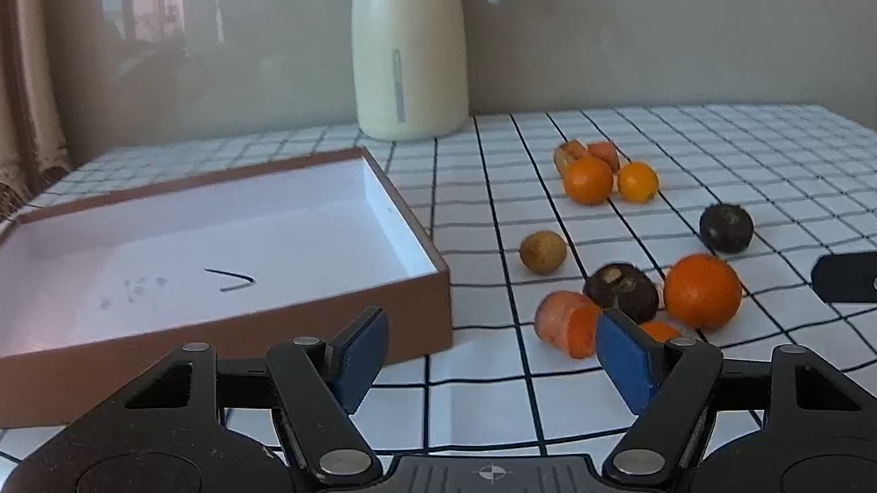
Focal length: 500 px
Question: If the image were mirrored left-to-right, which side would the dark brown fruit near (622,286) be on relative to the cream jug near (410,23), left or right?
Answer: Left

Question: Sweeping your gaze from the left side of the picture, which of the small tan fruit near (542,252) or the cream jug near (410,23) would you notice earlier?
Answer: The cream jug

